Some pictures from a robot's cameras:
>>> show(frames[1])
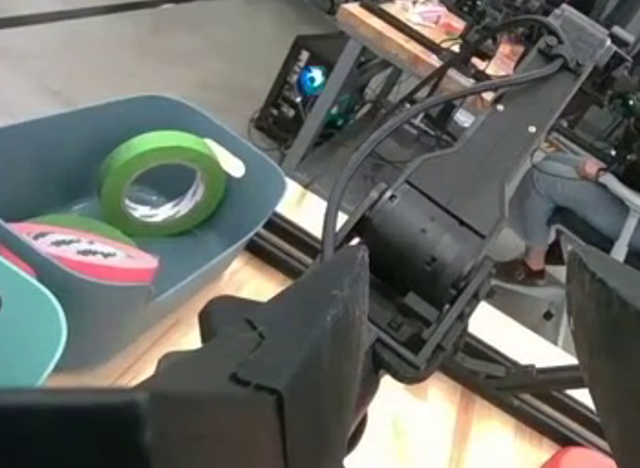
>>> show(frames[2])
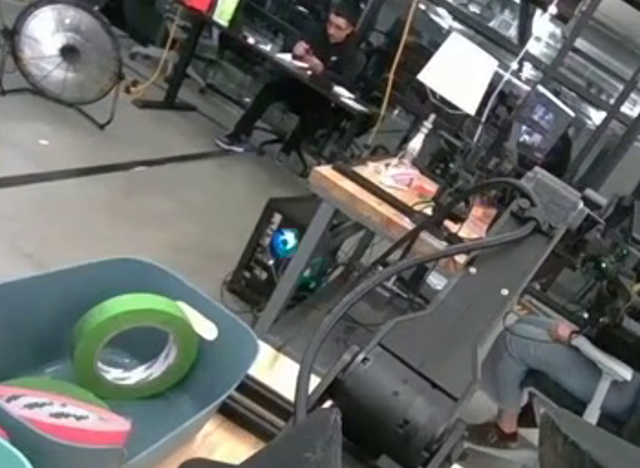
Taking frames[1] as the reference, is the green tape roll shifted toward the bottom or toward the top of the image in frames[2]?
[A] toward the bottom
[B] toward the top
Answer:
[A]
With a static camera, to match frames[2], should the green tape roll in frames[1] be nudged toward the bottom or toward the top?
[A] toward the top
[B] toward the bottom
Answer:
[B]
